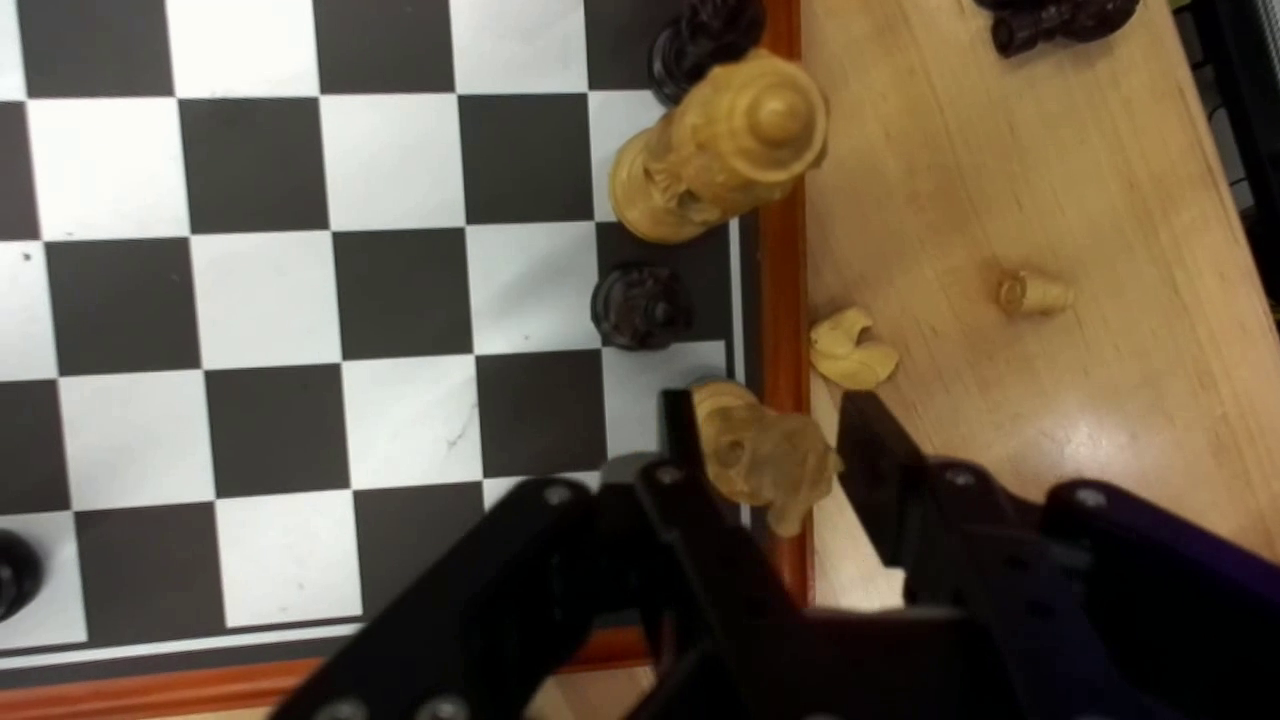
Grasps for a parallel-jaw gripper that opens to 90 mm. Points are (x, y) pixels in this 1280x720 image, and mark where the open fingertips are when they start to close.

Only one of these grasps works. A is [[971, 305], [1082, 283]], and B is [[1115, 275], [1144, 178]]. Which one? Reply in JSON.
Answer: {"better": "A", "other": "misses"}

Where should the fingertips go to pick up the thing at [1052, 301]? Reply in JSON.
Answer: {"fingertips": [[1022, 342], [1034, 246]]}

